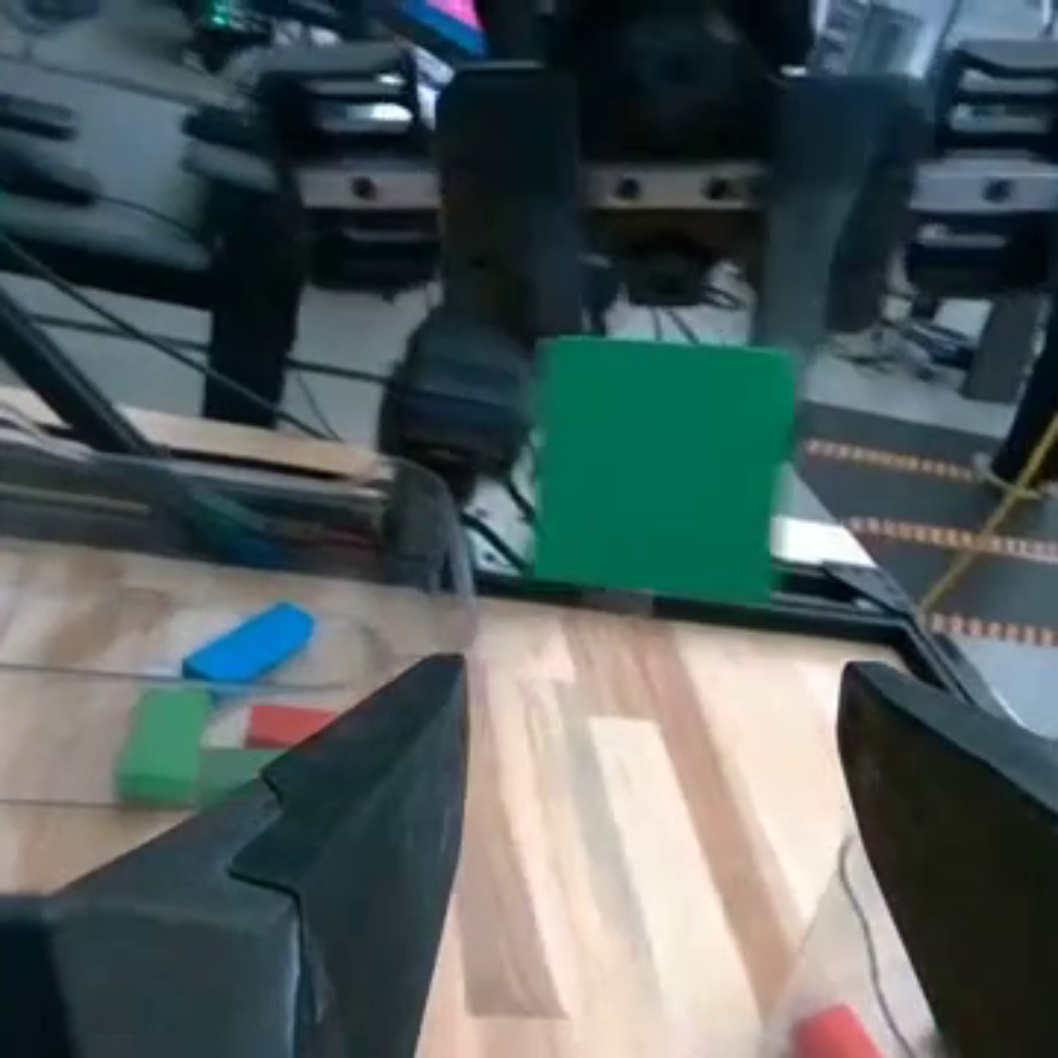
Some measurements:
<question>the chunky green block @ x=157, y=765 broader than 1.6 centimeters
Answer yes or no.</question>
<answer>yes</answer>
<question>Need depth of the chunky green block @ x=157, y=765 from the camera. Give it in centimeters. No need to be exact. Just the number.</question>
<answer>42</answer>
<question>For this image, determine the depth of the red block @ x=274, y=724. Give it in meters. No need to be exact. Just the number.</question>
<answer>0.46</answer>
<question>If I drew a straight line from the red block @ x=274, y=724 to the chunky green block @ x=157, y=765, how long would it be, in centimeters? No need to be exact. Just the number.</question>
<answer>6</answer>
